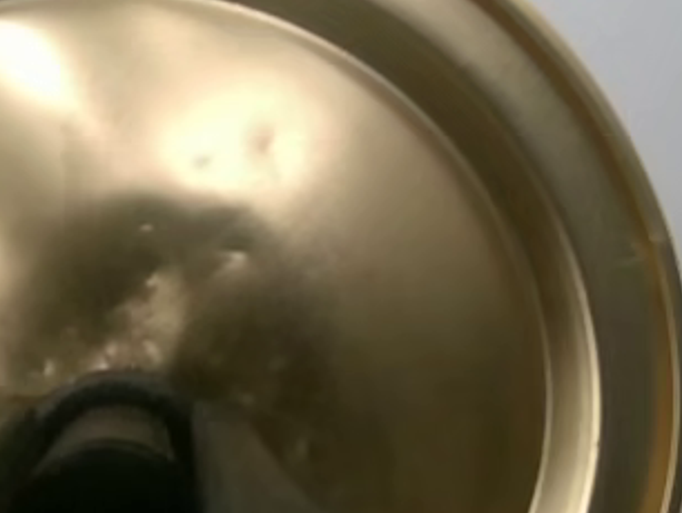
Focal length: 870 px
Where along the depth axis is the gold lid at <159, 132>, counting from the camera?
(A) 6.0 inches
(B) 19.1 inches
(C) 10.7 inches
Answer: (A) 6.0 inches
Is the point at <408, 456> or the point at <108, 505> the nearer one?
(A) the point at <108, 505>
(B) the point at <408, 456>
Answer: (A) the point at <108, 505>
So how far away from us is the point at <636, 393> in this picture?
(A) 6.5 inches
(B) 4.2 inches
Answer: (A) 6.5 inches
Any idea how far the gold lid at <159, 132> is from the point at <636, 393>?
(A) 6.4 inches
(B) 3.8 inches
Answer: (B) 3.8 inches
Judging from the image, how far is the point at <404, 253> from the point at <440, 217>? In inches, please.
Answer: 0.4 inches.
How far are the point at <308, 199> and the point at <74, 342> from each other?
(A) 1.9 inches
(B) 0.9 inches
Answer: (A) 1.9 inches
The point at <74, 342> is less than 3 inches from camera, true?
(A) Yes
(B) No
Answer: (B) No
